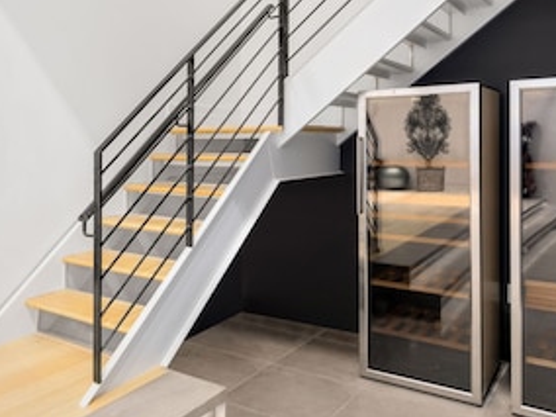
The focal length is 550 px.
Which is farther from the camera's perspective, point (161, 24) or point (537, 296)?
point (161, 24)

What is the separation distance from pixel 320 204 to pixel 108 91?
6.05ft

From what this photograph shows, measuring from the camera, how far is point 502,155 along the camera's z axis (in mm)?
3628

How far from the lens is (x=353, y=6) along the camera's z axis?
4.08 meters

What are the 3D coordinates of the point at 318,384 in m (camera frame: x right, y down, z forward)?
(0.21, 1.04, 3.47)

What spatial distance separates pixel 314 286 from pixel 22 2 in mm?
2903

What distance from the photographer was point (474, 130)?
124 inches

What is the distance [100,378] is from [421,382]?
1.96m

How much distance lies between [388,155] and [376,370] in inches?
52.2

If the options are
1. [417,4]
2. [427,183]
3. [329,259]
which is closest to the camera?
[417,4]

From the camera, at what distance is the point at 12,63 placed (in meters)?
2.79

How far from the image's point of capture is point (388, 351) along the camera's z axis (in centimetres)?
357

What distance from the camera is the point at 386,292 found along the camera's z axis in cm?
357

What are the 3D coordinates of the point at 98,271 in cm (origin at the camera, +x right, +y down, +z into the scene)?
(-77, 26, 228)

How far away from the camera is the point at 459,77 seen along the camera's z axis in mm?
3734

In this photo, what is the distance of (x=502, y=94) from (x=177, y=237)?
7.35 feet

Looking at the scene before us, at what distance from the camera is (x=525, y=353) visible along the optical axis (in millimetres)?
3179

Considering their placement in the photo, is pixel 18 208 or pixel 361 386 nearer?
pixel 18 208

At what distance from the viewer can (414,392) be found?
344 cm

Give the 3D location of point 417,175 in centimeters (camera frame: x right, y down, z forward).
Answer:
(80, -21, 336)

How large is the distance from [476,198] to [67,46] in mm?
2512

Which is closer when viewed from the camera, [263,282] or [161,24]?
[161,24]

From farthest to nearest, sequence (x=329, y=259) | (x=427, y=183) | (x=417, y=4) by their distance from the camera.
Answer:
(x=329, y=259) → (x=427, y=183) → (x=417, y=4)
